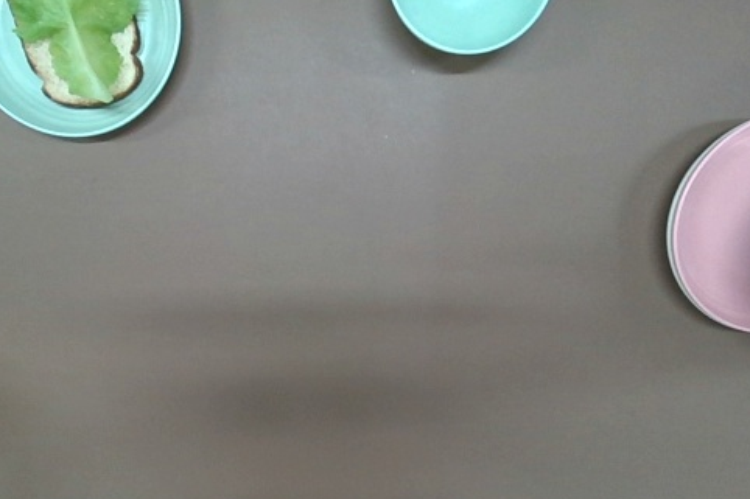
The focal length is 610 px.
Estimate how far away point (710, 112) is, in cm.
53.2
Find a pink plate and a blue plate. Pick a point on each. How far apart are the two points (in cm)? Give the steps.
Pink plate: pixel (732, 218), depth ≈ 53.9 cm
Blue plate: pixel (3, 73), depth ≈ 54.1 cm
Gap in the image plane ≈ 67.0 cm
Depth gap = 54.1 − 53.9 = 0.2 cm
Total distance = √(gap in the image plane² + depth gap²) = √(67.0² + 0.2²) = 67.0 cm
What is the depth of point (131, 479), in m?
0.628
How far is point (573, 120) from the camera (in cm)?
53.8
